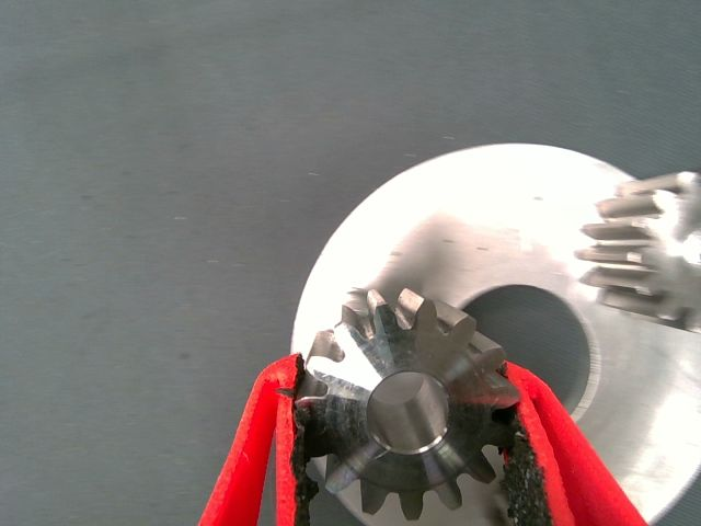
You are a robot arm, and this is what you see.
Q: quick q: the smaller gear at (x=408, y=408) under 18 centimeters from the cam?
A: Yes.
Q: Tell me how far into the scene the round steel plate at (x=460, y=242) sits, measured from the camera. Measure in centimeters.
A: Approximately 13.3 centimeters.
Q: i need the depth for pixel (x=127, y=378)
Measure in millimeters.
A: Approximately 140 millimeters.
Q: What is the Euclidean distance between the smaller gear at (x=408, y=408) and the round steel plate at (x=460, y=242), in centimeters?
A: Approximately 6.7 centimeters.
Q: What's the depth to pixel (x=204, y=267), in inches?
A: Approximately 5.5 inches.
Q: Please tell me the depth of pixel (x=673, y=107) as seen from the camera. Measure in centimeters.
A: Approximately 14.2 centimeters.
